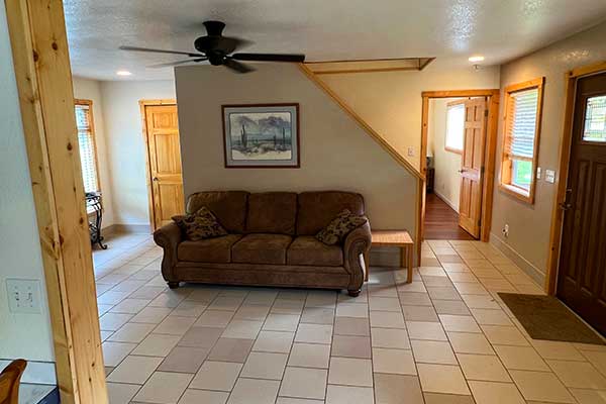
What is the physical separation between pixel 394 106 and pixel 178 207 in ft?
12.0

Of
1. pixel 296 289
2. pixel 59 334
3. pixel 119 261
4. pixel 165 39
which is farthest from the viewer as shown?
pixel 119 261

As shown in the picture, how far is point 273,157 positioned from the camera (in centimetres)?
476

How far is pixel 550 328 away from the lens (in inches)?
125

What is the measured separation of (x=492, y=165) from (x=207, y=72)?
393cm

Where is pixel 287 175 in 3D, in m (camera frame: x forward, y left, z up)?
(4.78, 0.19, 0.32)

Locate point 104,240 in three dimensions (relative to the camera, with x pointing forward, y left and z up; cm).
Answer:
(601, 303, -59)

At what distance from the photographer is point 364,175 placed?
4.66 metres

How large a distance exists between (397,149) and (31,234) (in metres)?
5.08

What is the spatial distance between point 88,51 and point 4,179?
3208 millimetres

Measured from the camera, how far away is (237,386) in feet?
8.30

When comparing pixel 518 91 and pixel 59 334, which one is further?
pixel 518 91

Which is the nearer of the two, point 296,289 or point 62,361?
point 62,361

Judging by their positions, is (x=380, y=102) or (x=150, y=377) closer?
(x=150, y=377)

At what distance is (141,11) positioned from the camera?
2588mm

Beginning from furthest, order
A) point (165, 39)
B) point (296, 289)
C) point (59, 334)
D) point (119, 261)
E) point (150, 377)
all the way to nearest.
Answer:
point (119, 261)
point (296, 289)
point (165, 39)
point (150, 377)
point (59, 334)

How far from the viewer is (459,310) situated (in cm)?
354

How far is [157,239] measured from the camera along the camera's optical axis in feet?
13.2

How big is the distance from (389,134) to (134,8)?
391 cm

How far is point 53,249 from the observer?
3.95 ft

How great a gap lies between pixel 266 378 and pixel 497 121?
452 cm

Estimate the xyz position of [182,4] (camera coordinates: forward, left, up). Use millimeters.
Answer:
(2447, 749, 1226)

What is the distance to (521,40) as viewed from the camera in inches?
146
